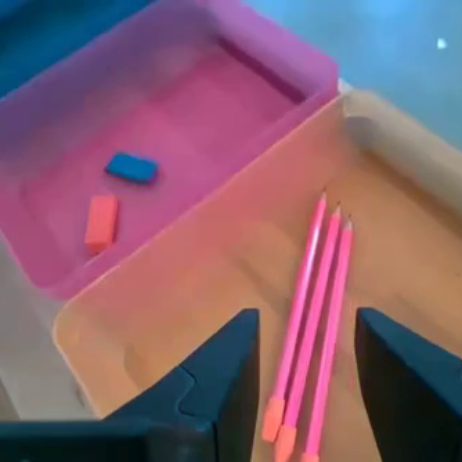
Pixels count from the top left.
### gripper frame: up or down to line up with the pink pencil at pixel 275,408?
It's down in the gripper's frame.

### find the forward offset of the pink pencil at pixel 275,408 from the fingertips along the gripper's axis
5.1 in ahead.

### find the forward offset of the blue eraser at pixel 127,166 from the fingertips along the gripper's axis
11.4 in ahead.

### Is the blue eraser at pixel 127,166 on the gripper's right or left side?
Left!

